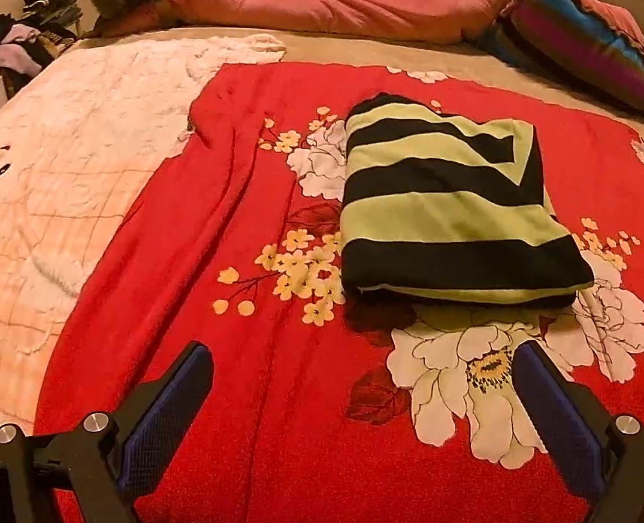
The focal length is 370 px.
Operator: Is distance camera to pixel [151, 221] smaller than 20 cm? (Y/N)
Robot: N
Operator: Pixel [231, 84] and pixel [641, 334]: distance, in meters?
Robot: They're about 0.604 m apart.
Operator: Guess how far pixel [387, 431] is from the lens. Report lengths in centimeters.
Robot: 22.4 cm, roughly.
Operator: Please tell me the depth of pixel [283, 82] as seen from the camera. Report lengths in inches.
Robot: Around 20.7 in.
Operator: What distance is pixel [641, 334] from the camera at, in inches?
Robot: Close to 9.9 in.
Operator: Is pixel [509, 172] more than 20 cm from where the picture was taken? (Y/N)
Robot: Y
